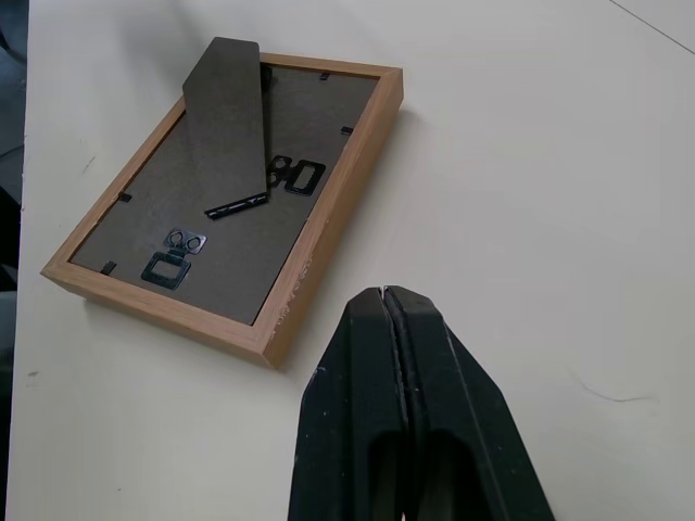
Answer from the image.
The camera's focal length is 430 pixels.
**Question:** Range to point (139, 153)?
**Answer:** 21.6cm, roughly.

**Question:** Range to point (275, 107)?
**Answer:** 22.1cm, roughly.

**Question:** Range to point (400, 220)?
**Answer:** 20.1cm, roughly.

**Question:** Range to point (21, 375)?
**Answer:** 19.2cm, roughly.

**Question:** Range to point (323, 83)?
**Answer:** 22.6cm, roughly.

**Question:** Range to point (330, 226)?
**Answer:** 18.3cm, roughly.

